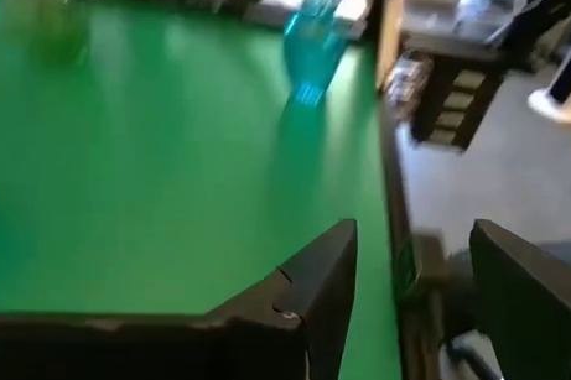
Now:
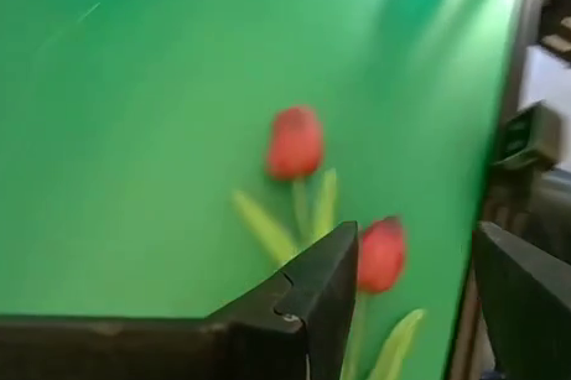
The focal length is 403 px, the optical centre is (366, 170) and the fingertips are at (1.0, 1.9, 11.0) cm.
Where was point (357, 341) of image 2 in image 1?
out of view
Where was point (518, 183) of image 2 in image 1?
[424, 310]
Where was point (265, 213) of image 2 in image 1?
out of view
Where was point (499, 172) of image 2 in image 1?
[407, 303]
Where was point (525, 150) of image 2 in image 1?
[416, 280]
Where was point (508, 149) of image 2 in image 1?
[406, 280]
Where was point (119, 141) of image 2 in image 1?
out of view
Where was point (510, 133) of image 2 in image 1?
[403, 265]
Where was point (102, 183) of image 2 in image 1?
out of view
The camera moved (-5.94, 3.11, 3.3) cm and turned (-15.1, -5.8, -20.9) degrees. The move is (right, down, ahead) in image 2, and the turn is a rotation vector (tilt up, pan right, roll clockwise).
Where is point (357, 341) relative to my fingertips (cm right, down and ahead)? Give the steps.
In image 1: out of view, so can't triangulate
Estimated depth ≈ 23.5 cm
Right of the camera = (x - centre x) · depth / focal length = (357 - 366) · 23.5 / 403 = -0.5 cm
Down from the camera = (y - centre y) · depth / focal length = (341 - 170) · 23.5 / 403 = 10.0 cm
From the fingertips = (right, down, depth) - fingertips = (-0.5, 10.0, 23.5) - (1.0, 1.9, 11.0) = (-1.5, 8.1, 12.5) cm
If I closed now, would that point be between the fingertips? no
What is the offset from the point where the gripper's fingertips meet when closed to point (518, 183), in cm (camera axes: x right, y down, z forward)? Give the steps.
In image 1: (424, 310)
Lens distortion: small
Without the rotation = (424, 310) rotated by (15.1, 5.8, 20.9) degrees = (428, 220)
Disparity in x = 428 - 518 = -90 px
Pixels from centre = 428 - 366 = 62 px
Depth = (focal length · move right - pixels from centre · move ahead) / disparity = (403 · (-5.94) - 62 · 3.3) / (-90) = (-2393.82 - 204.6) / (-90) = -2598.42 / (-90) = 28.9 cm
Right of the camera = (x - centre x) · depth / focal length = (518 - 366) · 28.9 / 403 = 10.9 cm
Down from the camera = (y - centre y) · depth / focal length = (183 - 170) · 28.9 / 403 = 0.9 cm
From the fingertips = (right, down, depth) - fingertips = (10.9, 0.9, 28.9) - (1.0, 1.9, 11.0) = (9.9, -1.0, 17.9) cm
If I closed now, would that point be between the fingertips? no
